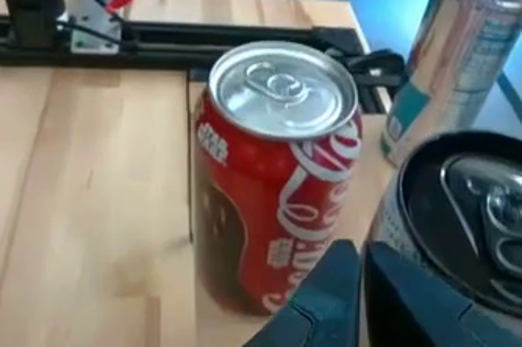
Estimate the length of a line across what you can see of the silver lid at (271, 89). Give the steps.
Actual size ≈ 5.4 cm
Opposite edges: (209, 84), (357, 97)
Apparent size = sqrt((357 - 209)^2 + (97 - 84)^2) = 149 px
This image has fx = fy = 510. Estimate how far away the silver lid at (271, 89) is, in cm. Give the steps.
Depth = focal length * actual size / apparent size = 510 * 5.4 / 149 = 18.5 cm
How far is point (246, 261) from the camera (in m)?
0.21
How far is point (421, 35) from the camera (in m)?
0.29
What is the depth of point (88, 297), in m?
0.40
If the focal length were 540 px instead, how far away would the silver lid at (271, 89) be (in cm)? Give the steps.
Depth = focal length * actual size / apparent size = 540 * 5.4 / 149 = 19.6 cm
